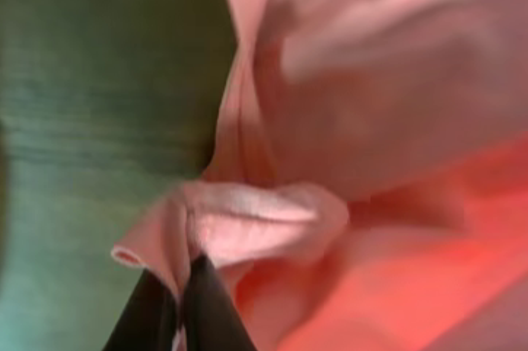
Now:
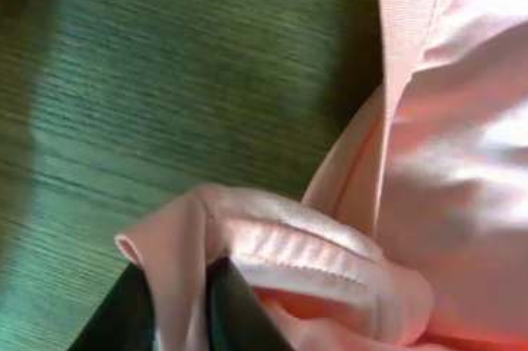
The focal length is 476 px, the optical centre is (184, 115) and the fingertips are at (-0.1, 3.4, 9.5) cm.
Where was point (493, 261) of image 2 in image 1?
[360, 132]
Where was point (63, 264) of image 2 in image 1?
[48, 219]
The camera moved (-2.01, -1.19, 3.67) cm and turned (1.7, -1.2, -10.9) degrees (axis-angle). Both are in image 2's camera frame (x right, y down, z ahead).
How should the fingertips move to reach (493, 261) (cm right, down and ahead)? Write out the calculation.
Match in image 1: (360, 132)
Lens distortion: small
Without the rotation = (360, 132) rotated by (-1.7, 1.2, 10.9) degrees = (364, 181)
Parallax in x = 364 - 493 = -129 px
Pixels from centre = 364 - 184 = 180 px
Depth = (focal length * move right - pixels from centre * move ahead) / parallax = (476 * (-2.01) - 180 * 3.67) / (-129) = (-956.76 - 660.6) / (-129) = -1617.36 / (-129) = 12.5 cm
Right of the camera = (x - centre x) * depth / focal length = (493 - 184) * 12.5 / 476 = 8.1 cm
Down from the camera = (y - centre y) * depth / focal length = (261 - 115) * 12.5 / 476 = 3.8 cm
Offset = (right, down, depth) - fingertips = (8.1, 3.8, 12.5) - (-0.1, 3.4, 9.5) = (8.2, 0.4, 3.0) cm
Is that point where the fingertips would close? no
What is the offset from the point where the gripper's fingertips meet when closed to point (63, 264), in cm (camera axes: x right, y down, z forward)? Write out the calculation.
Match in image 1: (48, 219)
Lens distortion: small
Without the rotation = (48, 219) rotated by (-1.7, 1.2, 10.9) degrees = (39, 206)
Parallax in y = 206 - 264 = -58 px
Pixels from centre = 206 - 115 = 91 px
Depth = (focal length * move down - pixels from centre * move ahead) / parallax = (476 * (-1.19) - 91 * 3.67) / (-58) = (-566.44 - 333.97) / (-58) = -900.41 / (-58) = 15.5 cm
Right of the camera = (x - centre x) * depth / focal length = (63 - 184) * 15.5 / 476 = -3.9 cm
Down from the camera = (y - centre y) * depth / focal length = (264 - 115) * 15.5 / 476 = 4.9 cm
Offset = (right, down, depth) - fingertips = (-3.9, 4.9, 15.5) - (-0.1, 3.4, 9.5) = (-3.8, 1.5, 6.0) cm
Is that point where the fingertips would close? no
